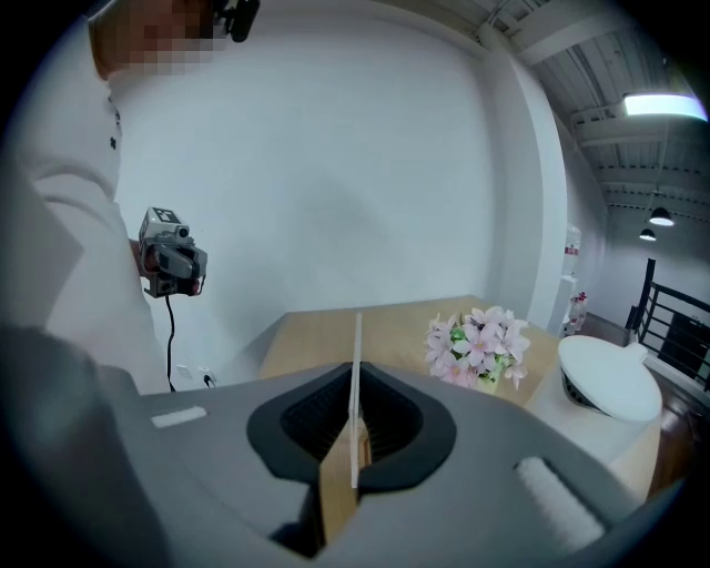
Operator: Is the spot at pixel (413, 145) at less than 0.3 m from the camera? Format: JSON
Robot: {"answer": false}
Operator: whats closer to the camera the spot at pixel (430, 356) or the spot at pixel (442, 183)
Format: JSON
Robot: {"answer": "spot at pixel (430, 356)"}
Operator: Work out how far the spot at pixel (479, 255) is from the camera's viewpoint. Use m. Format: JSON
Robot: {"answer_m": 0.819}
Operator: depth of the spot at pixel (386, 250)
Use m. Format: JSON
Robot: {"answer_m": 0.719}
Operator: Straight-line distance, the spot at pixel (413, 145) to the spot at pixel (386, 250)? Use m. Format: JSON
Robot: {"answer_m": 0.508}
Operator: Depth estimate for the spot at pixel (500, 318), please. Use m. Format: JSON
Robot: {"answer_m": 0.234}
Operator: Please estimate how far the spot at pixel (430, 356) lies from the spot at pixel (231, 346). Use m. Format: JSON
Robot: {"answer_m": 0.931}
